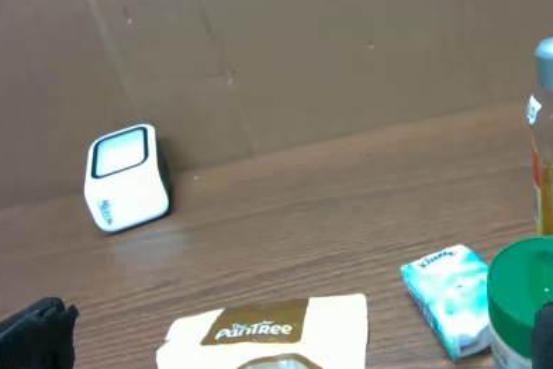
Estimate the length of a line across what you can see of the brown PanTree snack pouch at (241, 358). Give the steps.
Physical size ≈ 14.1 cm
Endpoints: (158, 365), (364, 350)
Size in pixels = √((364 − 158)² + (365 − 350)²) = 207 px
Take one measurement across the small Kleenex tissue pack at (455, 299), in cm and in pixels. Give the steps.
Physical size ≈ 7.4 cm
Endpoints: (436, 252), (477, 351)
Size in pixels = √((477 − 436)² + (351 − 252)²) = 107 px
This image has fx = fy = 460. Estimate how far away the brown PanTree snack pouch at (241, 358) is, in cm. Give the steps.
Depth = focal length × physical size ÷ size in pixels = 460 × 14.1 ÷ 207 = 31.3 cm
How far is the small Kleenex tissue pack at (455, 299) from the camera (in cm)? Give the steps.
Depth = focal length × physical size ÷ size in pixels = 460 × 7.4 ÷ 107 = 31.8 cm
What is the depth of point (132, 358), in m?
0.359
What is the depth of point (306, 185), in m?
0.542
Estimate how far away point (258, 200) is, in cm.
53.7
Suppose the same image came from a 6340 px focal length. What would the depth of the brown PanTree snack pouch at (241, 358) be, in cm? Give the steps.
Depth = focal length × physical size ÷ size in pixels = 6340 × 14.1 ÷ 207 = 431.9 cm
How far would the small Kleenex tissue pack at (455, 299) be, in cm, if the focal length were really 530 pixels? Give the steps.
Depth = focal length × physical size ÷ size in pixels = 530 × 7.4 ÷ 107 = 36.7 cm
